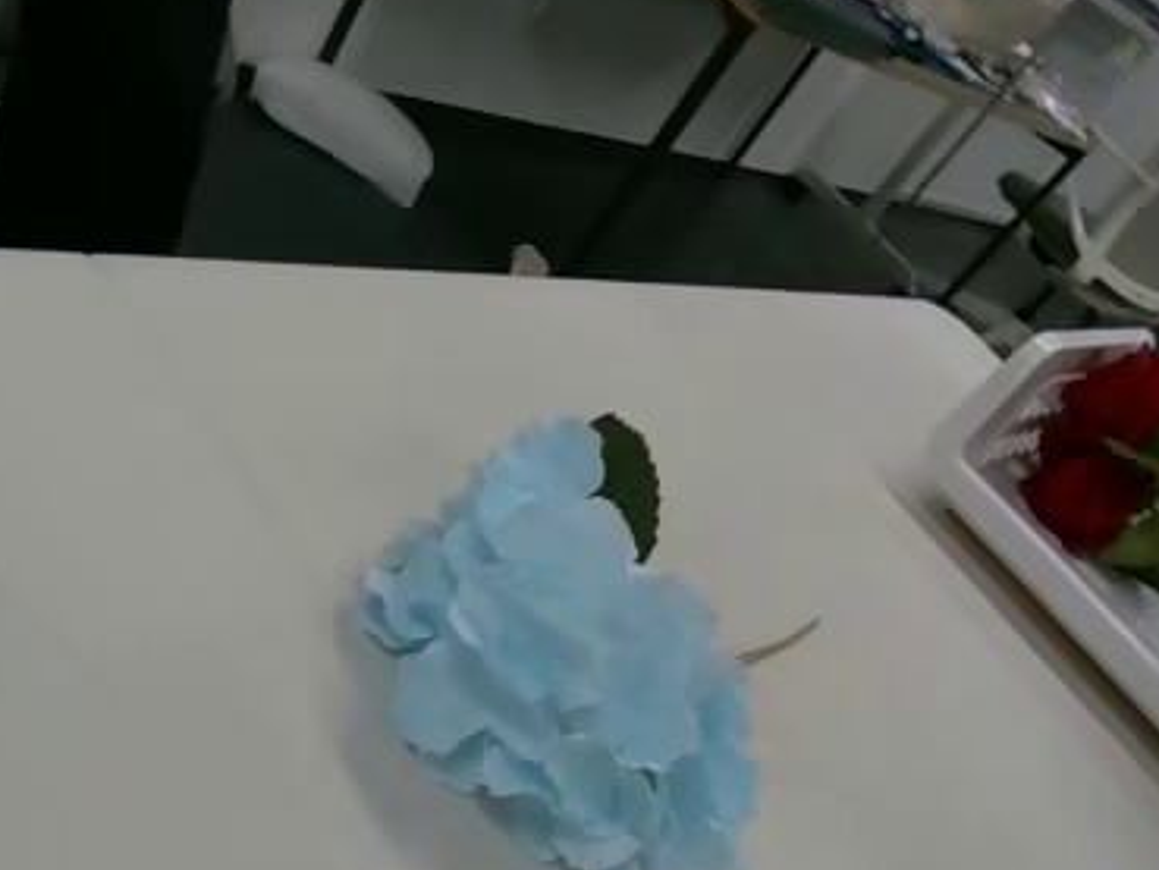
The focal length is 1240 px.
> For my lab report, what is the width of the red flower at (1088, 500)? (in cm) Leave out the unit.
6.8
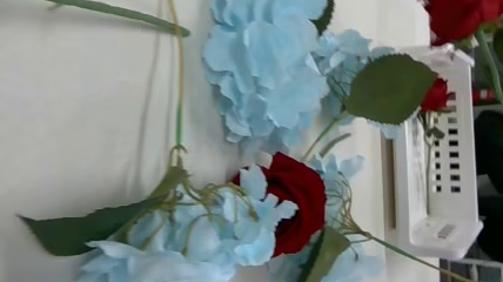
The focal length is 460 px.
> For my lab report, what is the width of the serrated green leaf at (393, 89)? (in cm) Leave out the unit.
8.0
